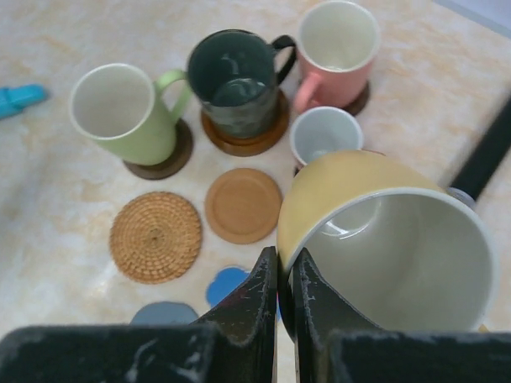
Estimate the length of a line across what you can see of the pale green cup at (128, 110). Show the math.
True span ≈ 9.2 cm
Edge pixels: (123, 158), (133, 67)
Span in pixels = √((133 - 123)² + (158 - 67)²) = 92 px
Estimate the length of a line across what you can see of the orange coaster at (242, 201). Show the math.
True span ≈ 8.9 cm
Edge pixels: (234, 243), (250, 169)
Span in pixels = √((250 - 234)² + (243 - 169)²) = 76 px
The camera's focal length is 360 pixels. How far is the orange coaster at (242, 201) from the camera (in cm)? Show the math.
Distance = focal length · true span / span in pixels = 360 · 8.9 / 76 = 42.2 cm
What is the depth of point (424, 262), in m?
0.17
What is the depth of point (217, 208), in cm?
42.4
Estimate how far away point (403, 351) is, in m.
0.03
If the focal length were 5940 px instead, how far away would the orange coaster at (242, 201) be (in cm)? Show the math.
Distance = focal length · true span / span in pixels = 5940 · 8.9 / 76 = 695.6 cm
